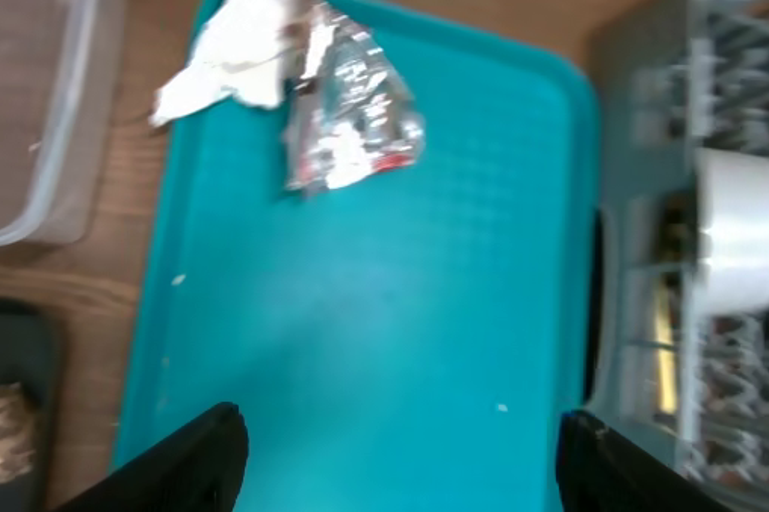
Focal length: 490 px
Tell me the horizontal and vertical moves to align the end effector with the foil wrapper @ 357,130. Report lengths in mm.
29 mm left / 5 mm up
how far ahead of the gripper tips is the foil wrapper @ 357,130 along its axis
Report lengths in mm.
around 248 mm
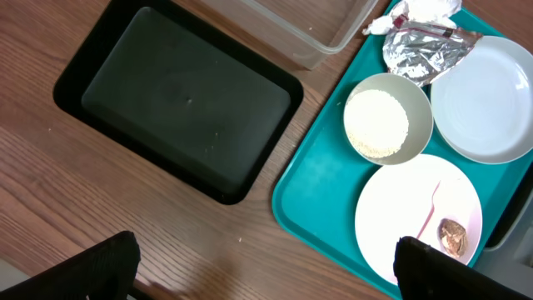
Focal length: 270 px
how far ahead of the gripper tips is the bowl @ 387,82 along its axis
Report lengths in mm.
around 295 mm
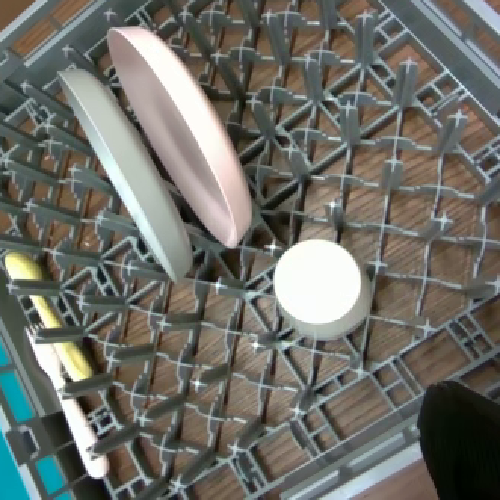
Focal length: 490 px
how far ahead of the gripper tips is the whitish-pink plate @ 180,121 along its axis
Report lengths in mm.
around 220 mm
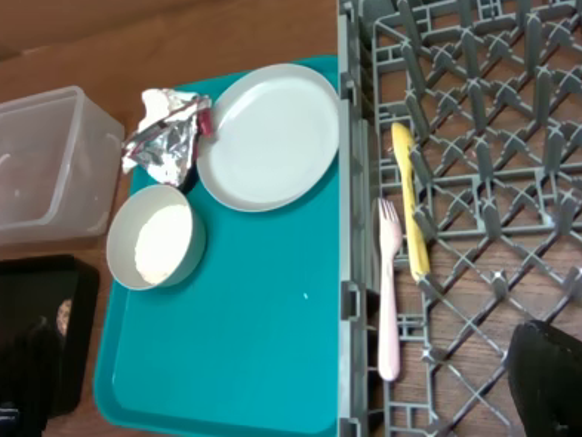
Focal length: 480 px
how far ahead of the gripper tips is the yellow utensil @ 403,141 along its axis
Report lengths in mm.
around 356 mm
